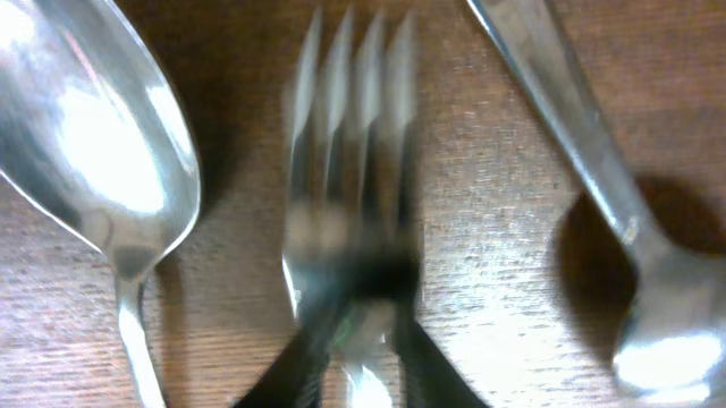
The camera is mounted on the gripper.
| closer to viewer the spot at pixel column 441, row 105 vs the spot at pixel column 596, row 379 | spot at pixel column 441, row 105 |
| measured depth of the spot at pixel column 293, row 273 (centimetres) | 8.8 |
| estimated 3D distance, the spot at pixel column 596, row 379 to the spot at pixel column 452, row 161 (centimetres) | 7.7 |
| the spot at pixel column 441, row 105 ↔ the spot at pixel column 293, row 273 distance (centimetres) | 5.1 |
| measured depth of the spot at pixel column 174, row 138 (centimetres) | 7.3 |
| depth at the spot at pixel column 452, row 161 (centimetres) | 8.1 |
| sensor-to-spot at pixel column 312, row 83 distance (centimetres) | 7.3 |
